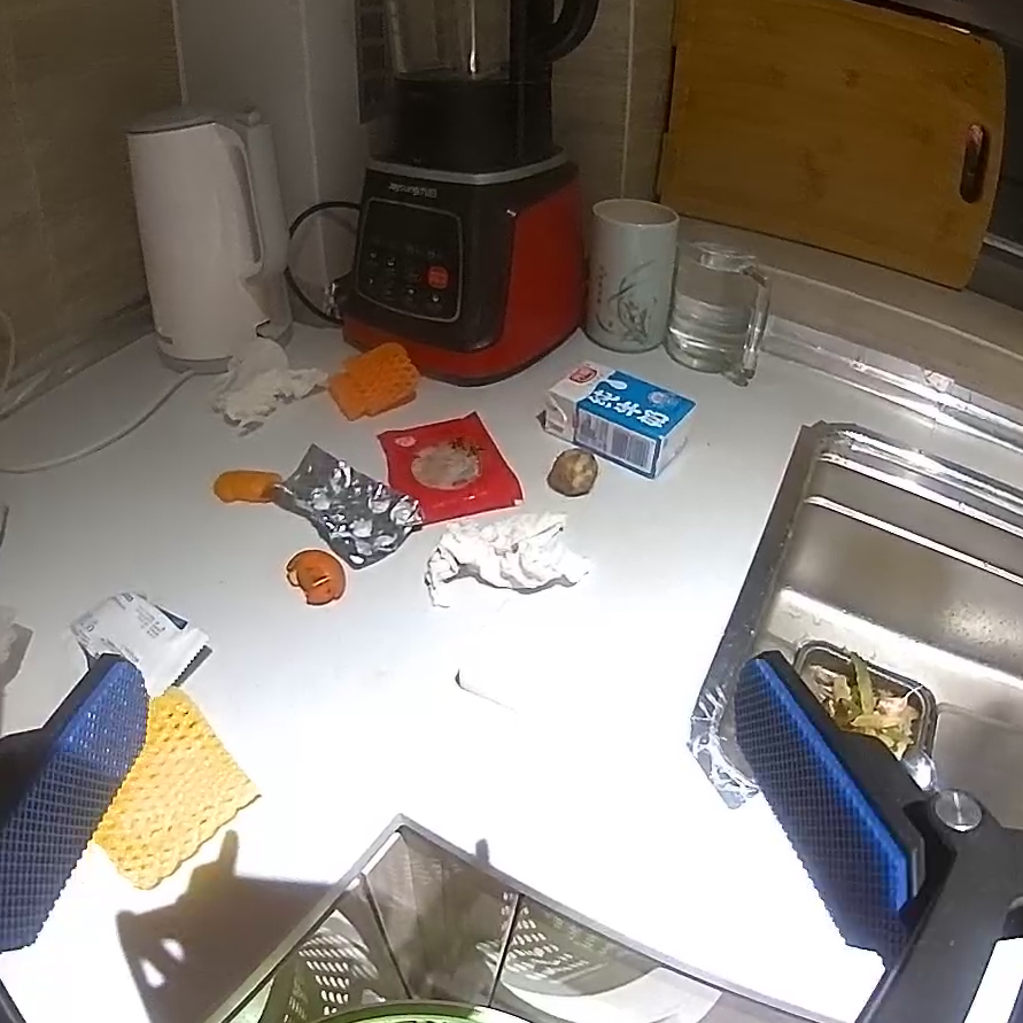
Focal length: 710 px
Sliding the red packet over to the white kettle would move it in the image in this vertical direction: up.
The horizontal direction the red packet must move in the image to reach the white kettle is left.
Looking at the image, the grey printed plastic wrapper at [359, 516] is positioned relative to the white kettle in this vertical direction: down.
